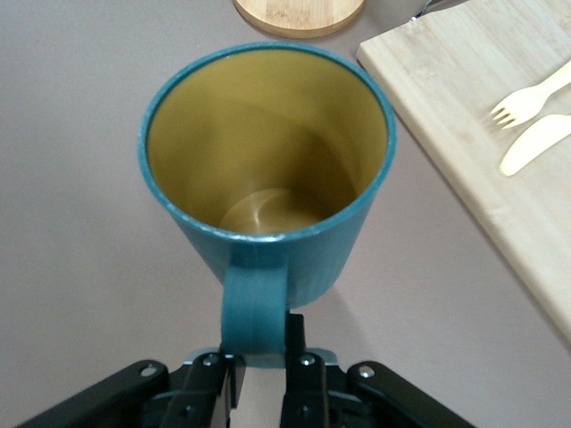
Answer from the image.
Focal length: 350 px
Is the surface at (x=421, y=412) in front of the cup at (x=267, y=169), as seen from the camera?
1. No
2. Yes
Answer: 2. Yes
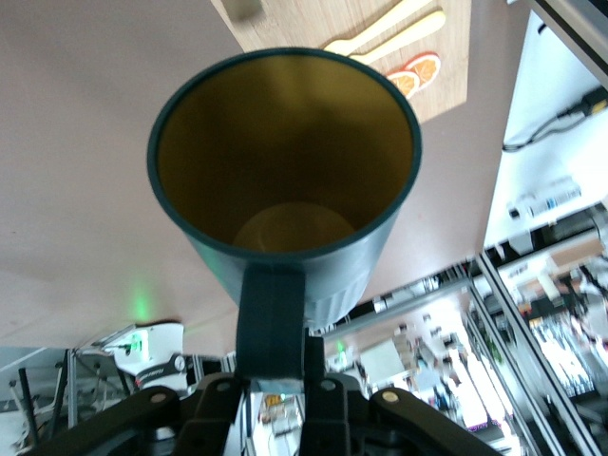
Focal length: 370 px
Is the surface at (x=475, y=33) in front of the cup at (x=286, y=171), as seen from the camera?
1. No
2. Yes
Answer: 1. No
